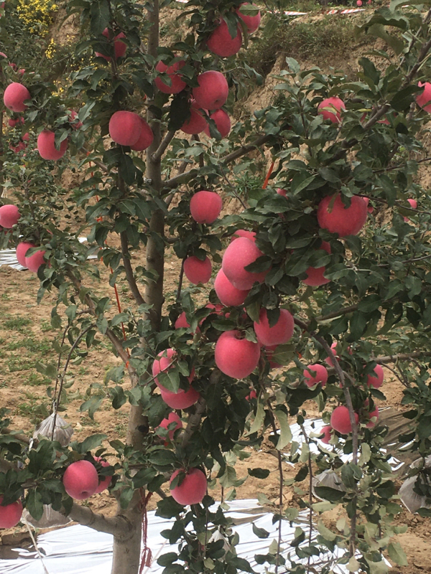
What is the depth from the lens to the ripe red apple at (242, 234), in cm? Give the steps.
Edge pixels: (231, 238), (255, 239)
Physical size parallel to the image plane ~ 4.2 cm
Size in pixels = sqrt((255 - 231)**2 + (239 - 238)**2) = 24 px
Focal length ~ 530 px
Distance from the camera = focal length * physical size / size in pixels = 530 * 4.2 / 24 = 92.8 cm
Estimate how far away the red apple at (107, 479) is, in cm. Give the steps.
Edge pixels: (100, 456), (100, 493)
Physical size parallel to the image plane ~ 9.3 cm
Size in pixels = 493 - 456 = 37 px
Distance from the camera = focal length * physical size / size in pixels = 530 * 9.3 / 37 = 133.2 cm
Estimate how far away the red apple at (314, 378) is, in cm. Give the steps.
Edge pixels: (303, 375), (328, 375)
Physical size parallel to the image plane ~ 6.5 cm
Size in pixels = 328 - 303 = 25 px
Distance from the camera = focal length * physical size / size in pixels = 530 * 6.5 / 25 = 137.8 cm
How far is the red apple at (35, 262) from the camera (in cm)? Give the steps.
Edge pixels: (36, 251), (36, 272)
Physical size parallel to the image plane ~ 5.7 cm
Size in pixels = 272 - 251 = 21 px
Distance from the camera = focal length * physical size / size in pixels = 530 * 5.7 / 21 = 143.9 cm
